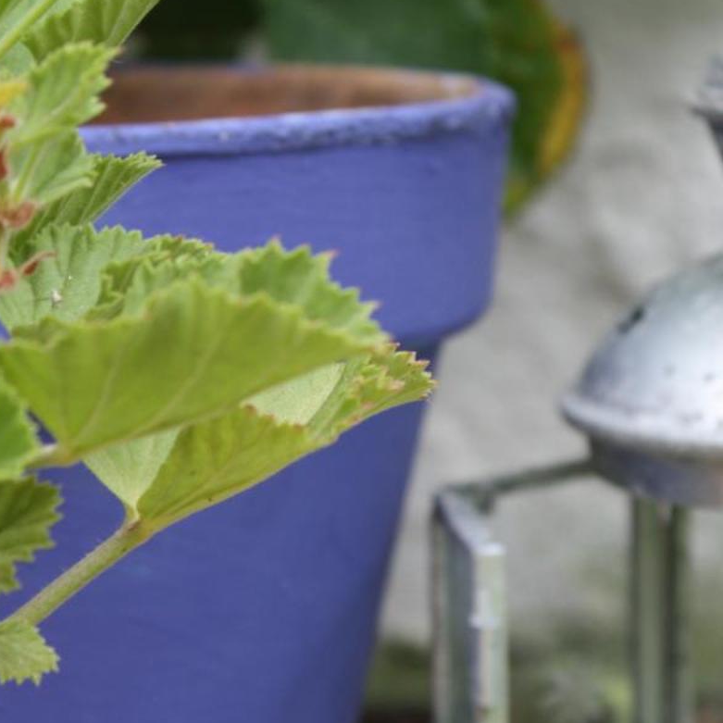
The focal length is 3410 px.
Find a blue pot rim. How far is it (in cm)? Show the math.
Position in the image: (316, 125)
Opposite edges: (86, 143), (512, 106)
Size in the image = √((512 − 86)² + (143 − 106)²) = 428 px
Actual size ≈ 8.2 cm
Depth = focal length × actual size ÷ size in the image = 3410 × 8.2 ÷ 428 = 65.3 cm
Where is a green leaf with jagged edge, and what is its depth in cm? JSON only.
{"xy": [162, 362], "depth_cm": 44.1}
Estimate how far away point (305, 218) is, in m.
0.656
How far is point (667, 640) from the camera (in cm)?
76.1
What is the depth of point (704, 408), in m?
0.672
